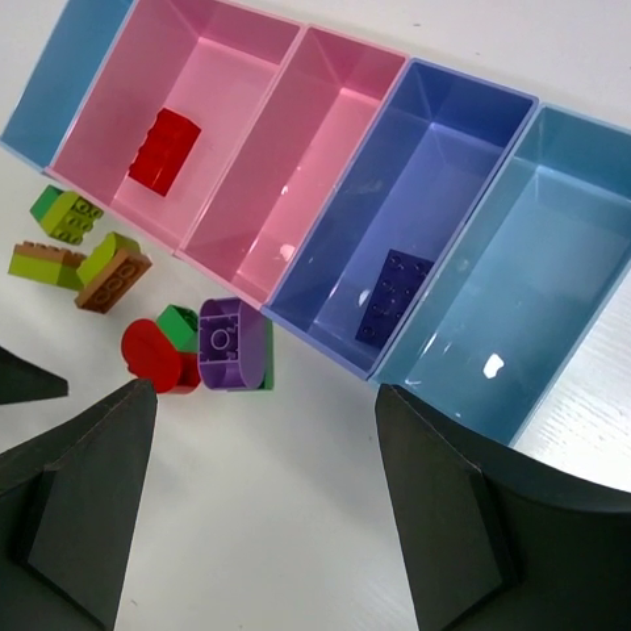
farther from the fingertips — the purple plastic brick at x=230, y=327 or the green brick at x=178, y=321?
The green brick

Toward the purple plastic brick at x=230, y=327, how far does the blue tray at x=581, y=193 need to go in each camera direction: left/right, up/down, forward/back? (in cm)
Left: 20.9 cm / down: 7.9 cm / forward: 4.4 cm

